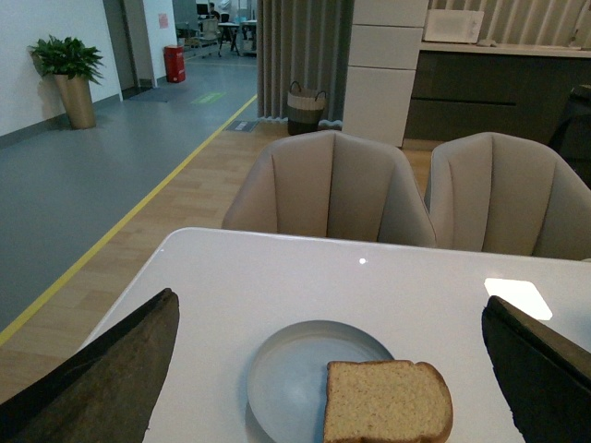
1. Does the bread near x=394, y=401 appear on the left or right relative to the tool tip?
Right.
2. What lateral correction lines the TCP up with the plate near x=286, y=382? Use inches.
0.8 in to the left.
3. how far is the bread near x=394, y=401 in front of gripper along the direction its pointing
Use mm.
186 mm.
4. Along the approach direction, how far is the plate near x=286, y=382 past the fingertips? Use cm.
23.4 cm.
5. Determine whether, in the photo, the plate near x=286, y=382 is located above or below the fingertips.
Below.
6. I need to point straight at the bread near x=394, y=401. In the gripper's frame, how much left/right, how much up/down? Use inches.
4.1 in to the right and 12.3 in down.
